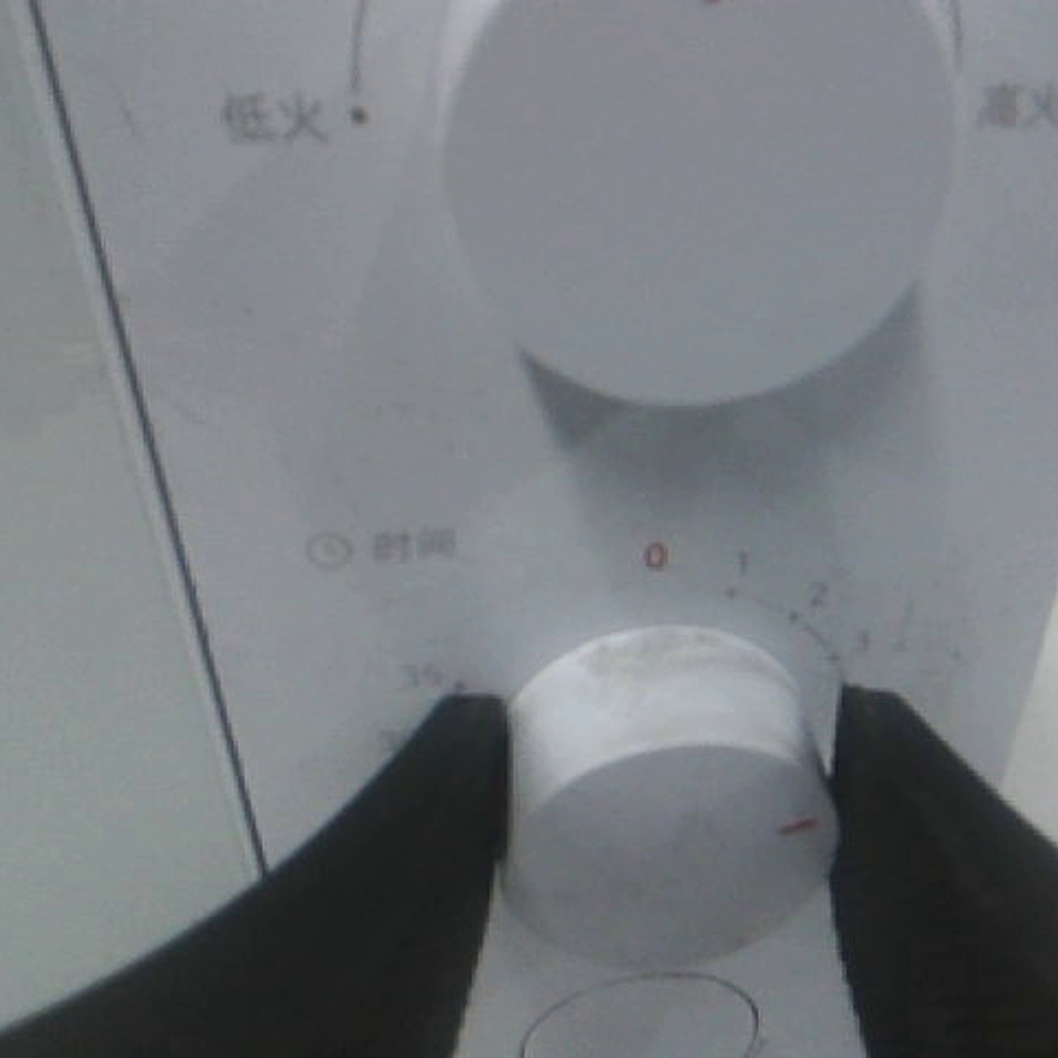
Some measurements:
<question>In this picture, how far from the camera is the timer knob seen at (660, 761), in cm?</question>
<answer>10.9 centimetres</answer>
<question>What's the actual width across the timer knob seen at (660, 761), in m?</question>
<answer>0.033 metres</answer>
